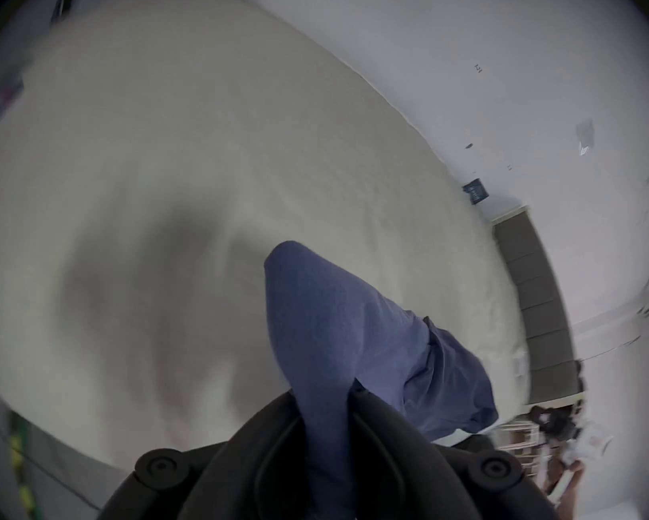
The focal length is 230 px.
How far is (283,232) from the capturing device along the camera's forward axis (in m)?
0.23

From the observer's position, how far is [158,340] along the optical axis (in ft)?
0.44

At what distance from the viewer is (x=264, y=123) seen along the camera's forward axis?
0.927 ft

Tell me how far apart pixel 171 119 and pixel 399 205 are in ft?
1.27

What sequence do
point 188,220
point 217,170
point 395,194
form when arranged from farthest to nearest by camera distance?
point 395,194, point 217,170, point 188,220

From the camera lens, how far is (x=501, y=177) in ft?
3.44

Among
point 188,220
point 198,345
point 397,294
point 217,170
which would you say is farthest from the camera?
point 397,294

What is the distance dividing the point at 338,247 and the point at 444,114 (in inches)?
43.01

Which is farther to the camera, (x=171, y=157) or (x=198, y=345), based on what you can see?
(x=171, y=157)

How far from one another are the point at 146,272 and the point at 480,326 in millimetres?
594

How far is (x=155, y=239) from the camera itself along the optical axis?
0.519 ft

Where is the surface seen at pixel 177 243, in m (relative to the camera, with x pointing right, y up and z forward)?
(-0.125, 0.017, 0.168)

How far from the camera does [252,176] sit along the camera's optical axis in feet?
0.78

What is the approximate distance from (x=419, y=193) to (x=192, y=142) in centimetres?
47.1

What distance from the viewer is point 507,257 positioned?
1094 mm

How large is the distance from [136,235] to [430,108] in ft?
3.98

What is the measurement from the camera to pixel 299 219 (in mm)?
250

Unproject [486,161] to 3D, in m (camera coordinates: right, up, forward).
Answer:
(0.910, 0.584, 1.007)

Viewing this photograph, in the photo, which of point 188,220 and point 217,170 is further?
point 217,170

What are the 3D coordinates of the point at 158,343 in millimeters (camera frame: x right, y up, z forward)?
(-126, -60, 133)

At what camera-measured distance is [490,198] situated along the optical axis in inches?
46.68

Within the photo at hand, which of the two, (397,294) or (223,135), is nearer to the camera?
(223,135)

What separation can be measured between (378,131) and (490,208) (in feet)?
3.96
